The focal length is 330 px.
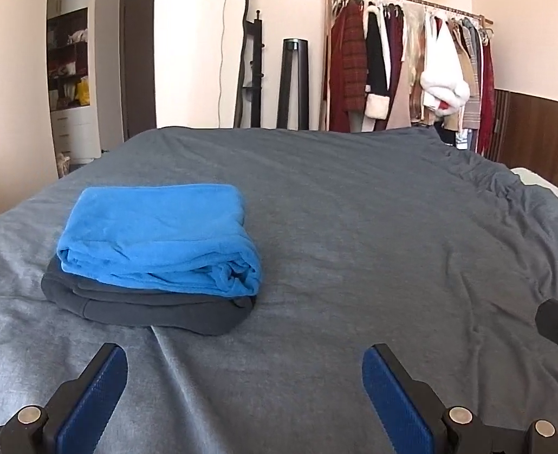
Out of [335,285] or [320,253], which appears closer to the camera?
[335,285]

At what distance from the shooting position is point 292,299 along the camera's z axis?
0.412 m

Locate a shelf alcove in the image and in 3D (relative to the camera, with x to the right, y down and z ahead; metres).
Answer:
[70, 57], at (-2.170, -1.907, 2.770)

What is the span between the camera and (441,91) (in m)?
1.423

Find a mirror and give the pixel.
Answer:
(243, 46)

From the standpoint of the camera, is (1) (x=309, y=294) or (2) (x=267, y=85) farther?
(2) (x=267, y=85)

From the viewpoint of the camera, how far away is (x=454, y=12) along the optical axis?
1.401 meters

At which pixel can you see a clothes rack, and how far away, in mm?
[406, 63], 1461 mm

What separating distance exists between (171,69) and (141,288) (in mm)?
1936

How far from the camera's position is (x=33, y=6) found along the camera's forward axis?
1515 mm

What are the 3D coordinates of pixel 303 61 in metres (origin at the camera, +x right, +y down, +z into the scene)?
(0.153, -0.937, 1.729)

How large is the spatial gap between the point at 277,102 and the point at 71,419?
6.612ft

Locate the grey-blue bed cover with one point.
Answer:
(357, 242)

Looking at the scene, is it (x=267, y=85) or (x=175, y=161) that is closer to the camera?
(x=175, y=161)

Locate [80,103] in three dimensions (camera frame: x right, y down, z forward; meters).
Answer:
(-2.017, -1.354, 2.898)

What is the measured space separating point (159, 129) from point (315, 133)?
2.473ft

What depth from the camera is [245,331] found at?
1.162 ft

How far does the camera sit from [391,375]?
83 mm

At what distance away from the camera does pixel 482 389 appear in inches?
11.10

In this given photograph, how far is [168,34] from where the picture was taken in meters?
1.784

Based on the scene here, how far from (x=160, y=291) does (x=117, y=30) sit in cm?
367.7
